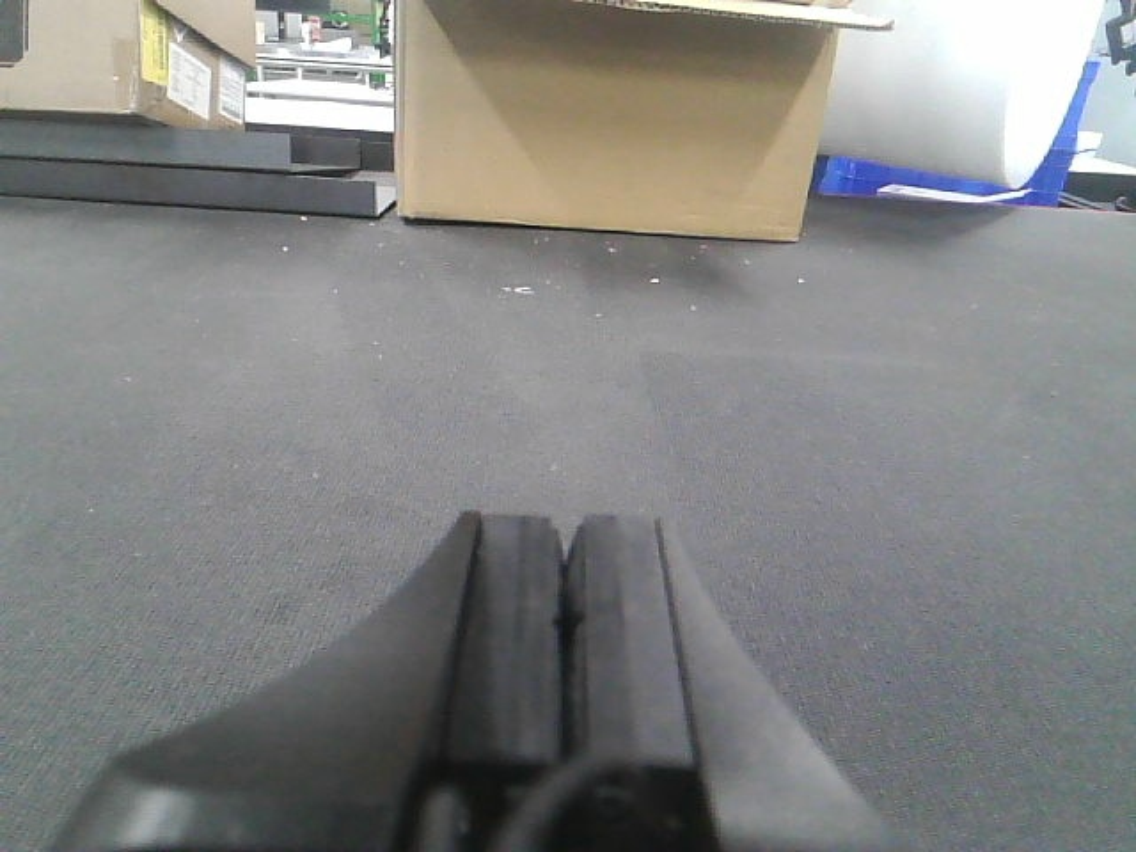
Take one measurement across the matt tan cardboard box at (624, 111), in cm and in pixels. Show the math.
Physical size ≈ 44.0 cm
Edge pixels: (397, 98), (821, 123)
Apparent size = √((821 − 397)² + (123 − 98)²) = 425 px
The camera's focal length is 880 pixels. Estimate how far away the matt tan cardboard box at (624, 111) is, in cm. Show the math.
Depth = focal length × physical size / apparent size = 880 × 44.0 / 425 = 91.1 cm
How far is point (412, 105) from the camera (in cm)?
87.6
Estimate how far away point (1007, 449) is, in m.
0.498
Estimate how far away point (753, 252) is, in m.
0.913
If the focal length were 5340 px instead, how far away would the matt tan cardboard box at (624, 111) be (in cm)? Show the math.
Depth = focal length × physical size / apparent size = 5340 × 44.0 / 425 = 552.8 cm
